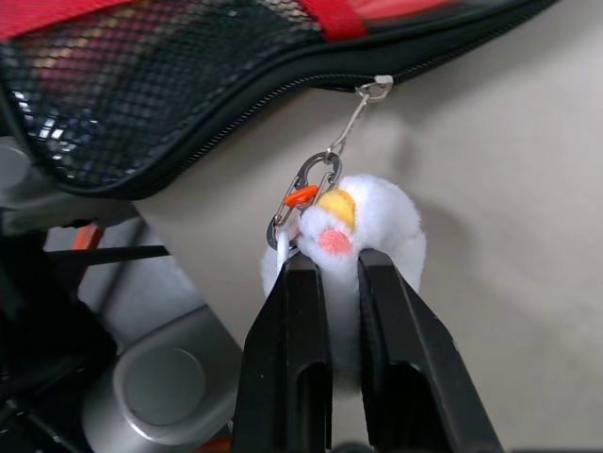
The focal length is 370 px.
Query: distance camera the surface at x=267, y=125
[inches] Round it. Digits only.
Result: 6
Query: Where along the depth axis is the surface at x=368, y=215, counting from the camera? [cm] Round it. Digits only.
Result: 9
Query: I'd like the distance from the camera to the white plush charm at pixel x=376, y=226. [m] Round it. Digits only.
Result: 0.09
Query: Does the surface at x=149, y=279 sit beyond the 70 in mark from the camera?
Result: no
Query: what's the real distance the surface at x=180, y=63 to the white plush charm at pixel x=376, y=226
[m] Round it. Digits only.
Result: 0.10
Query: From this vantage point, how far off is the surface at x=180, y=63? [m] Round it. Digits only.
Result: 0.14
